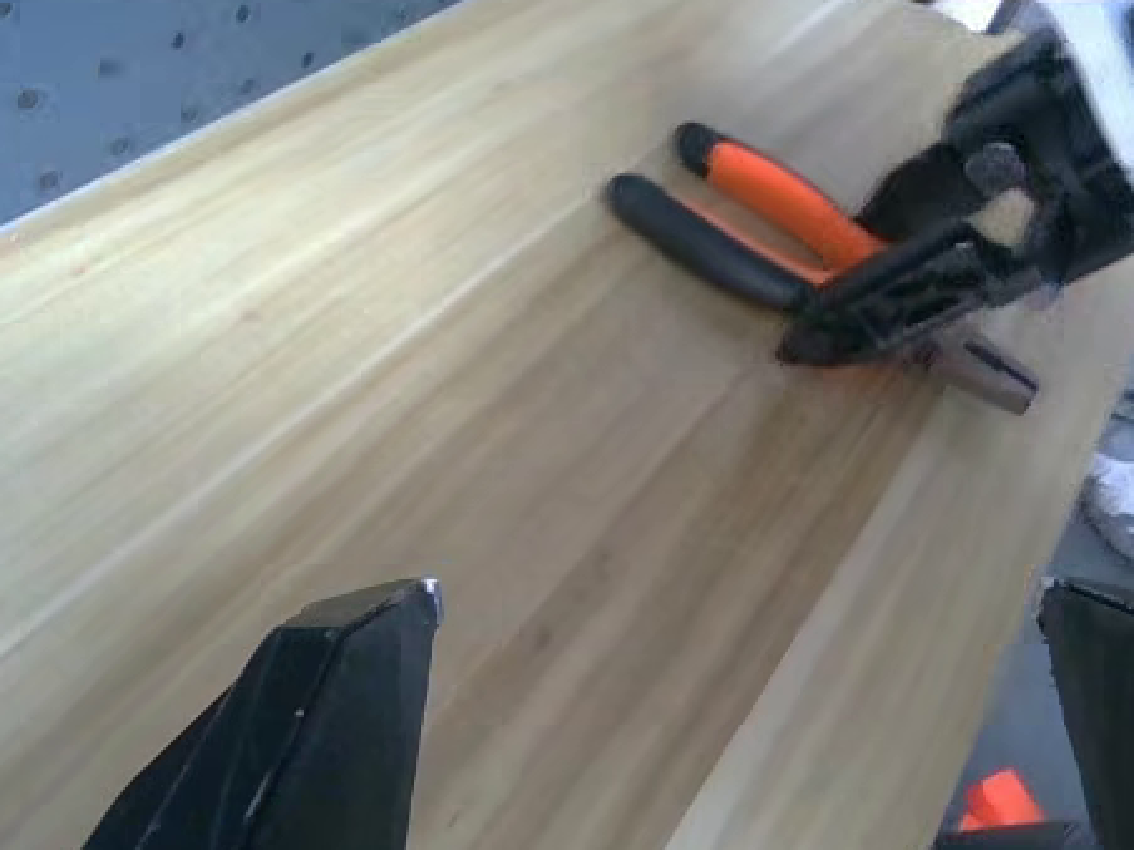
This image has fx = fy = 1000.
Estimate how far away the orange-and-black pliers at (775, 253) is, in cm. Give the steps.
Physical span ≈ 12.7 cm
Edges: (609, 191), (975, 329)
Apparent span = √((975 - 609)² + (329 - 191)²) = 391 px
Distance from the camera = focal length × physical span / apparent span = 1000 × 12.7 / 391 = 32.5 cm
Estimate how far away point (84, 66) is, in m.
0.25
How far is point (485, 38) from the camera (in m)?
0.36
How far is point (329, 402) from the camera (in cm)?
25.5
